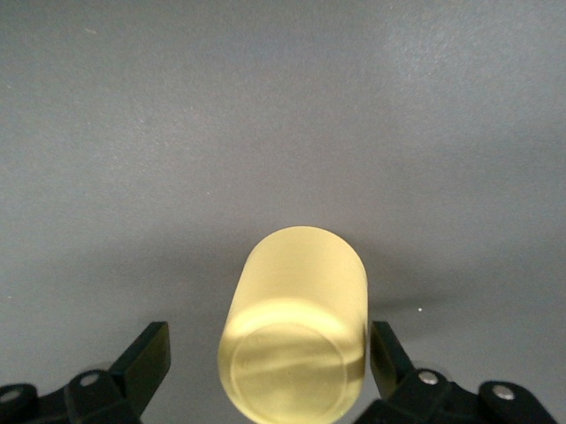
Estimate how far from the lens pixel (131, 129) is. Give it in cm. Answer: 20.1
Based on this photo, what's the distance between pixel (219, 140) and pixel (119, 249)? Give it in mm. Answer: 95
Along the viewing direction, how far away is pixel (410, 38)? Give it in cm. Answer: 18.0
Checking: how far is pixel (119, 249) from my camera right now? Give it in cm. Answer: 21.5
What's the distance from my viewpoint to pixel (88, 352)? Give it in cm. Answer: 23.0
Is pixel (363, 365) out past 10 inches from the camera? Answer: no
